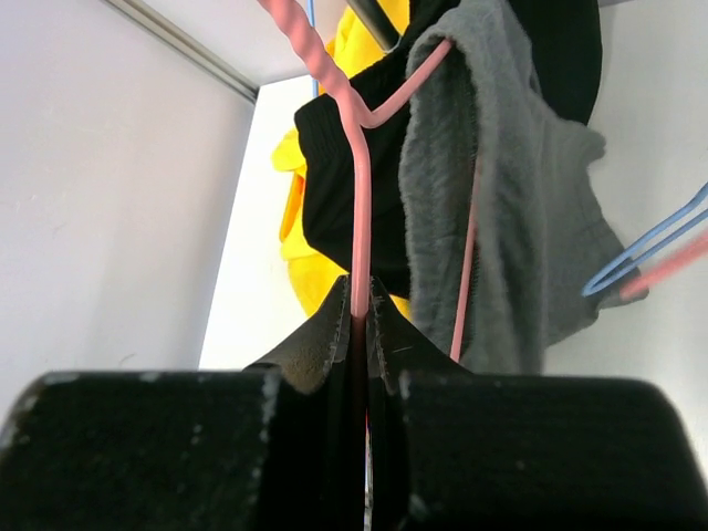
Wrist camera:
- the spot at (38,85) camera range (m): 0.604
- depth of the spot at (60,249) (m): 0.637
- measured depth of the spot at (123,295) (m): 0.719
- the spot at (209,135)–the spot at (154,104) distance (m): 0.123
